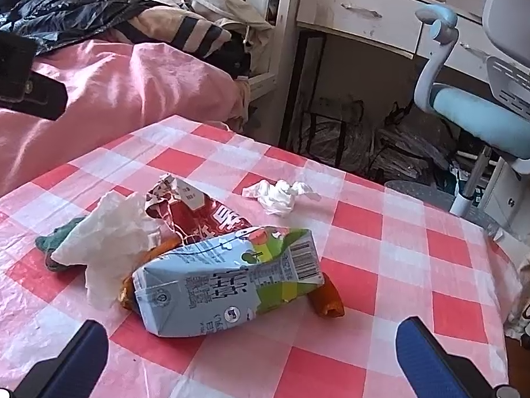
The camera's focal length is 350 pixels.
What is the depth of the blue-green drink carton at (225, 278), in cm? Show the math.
Actual span ≈ 6.3 cm
Endpoints: (214, 237), (239, 325)
Apparent span = √((239 - 214)² + (325 - 237)²) = 91 px
Distance = focal length × actual span / apparent span = 350 × 6.3 / 91 = 24.2 cm
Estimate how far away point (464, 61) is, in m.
0.90
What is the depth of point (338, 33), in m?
1.03
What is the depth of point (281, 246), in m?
0.25
